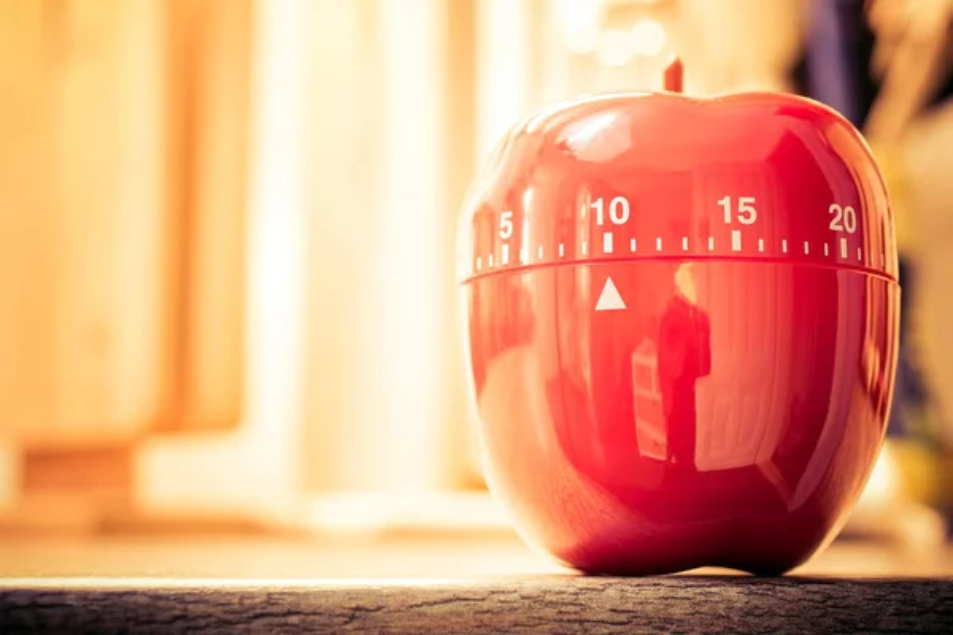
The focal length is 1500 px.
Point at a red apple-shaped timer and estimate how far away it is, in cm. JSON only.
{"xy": [679, 326], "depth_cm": 21.6}
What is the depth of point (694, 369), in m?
0.216
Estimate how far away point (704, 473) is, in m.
0.219
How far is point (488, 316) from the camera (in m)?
0.232
